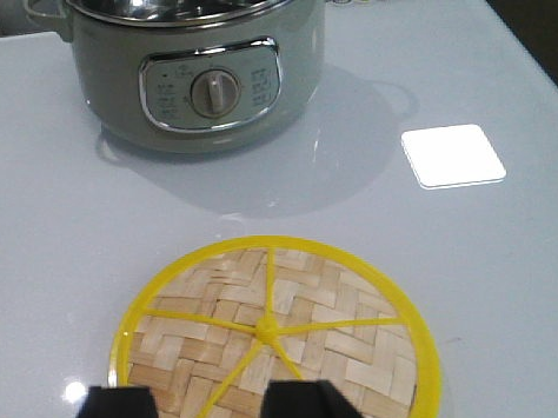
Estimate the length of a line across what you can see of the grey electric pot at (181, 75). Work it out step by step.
Actual size: about 22.3 cm
Edges: (79, 76), (319, 76)
Apparent size = 319 - 79 = 240 px
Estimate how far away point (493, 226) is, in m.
0.48
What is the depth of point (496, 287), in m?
0.44
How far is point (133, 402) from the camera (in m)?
0.10
